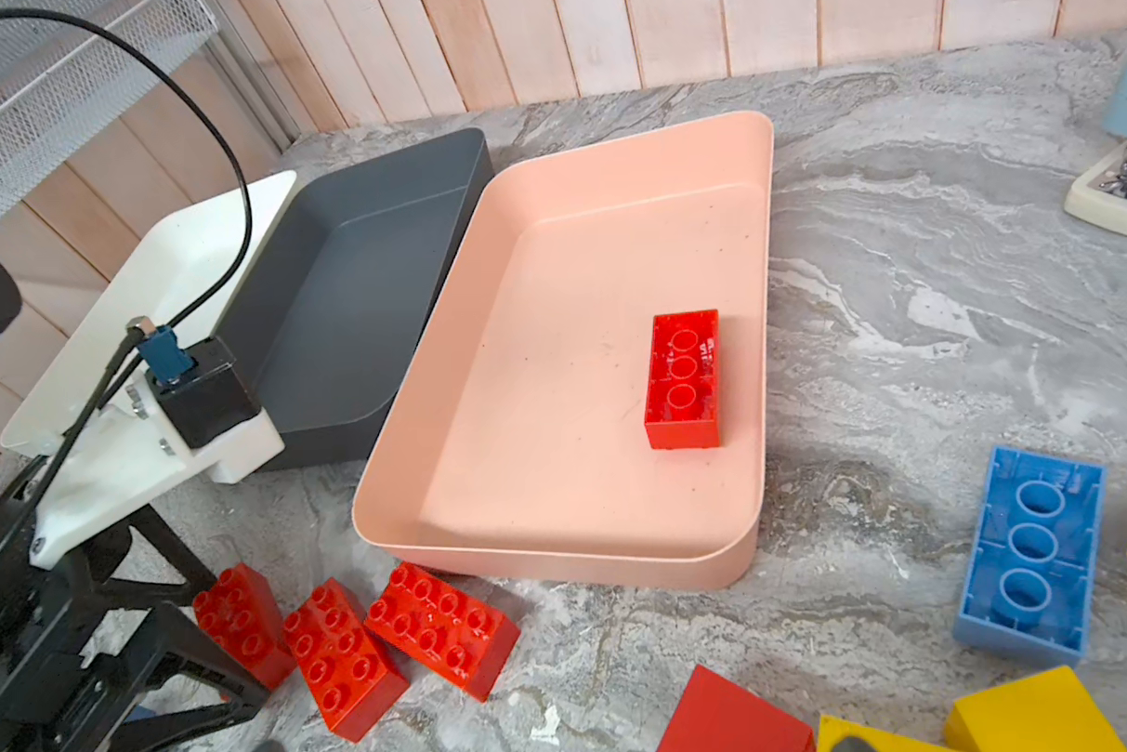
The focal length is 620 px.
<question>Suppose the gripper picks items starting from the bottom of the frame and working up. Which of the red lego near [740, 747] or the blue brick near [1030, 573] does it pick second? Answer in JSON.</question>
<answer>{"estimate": "the blue brick"}</answer>
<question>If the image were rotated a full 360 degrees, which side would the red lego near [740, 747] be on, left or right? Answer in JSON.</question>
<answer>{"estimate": "right"}</answer>
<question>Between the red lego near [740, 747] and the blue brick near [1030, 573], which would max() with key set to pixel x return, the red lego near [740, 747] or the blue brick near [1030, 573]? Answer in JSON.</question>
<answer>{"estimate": "the blue brick"}</answer>
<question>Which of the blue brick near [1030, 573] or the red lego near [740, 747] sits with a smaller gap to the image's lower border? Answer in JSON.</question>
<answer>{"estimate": "the red lego"}</answer>
